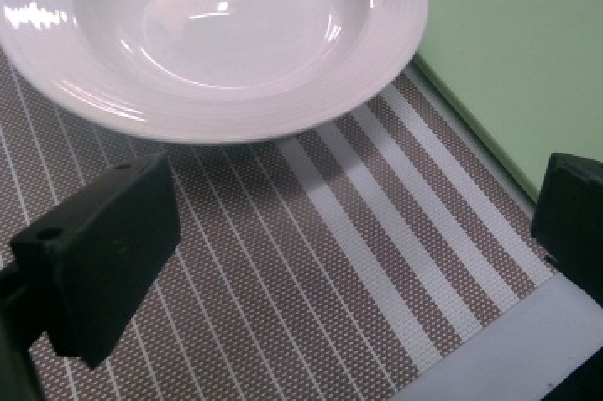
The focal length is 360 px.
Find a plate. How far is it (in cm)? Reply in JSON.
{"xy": [212, 56], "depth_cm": 19.9}
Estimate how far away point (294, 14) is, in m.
0.22
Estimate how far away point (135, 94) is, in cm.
15.4
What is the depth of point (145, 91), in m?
0.16
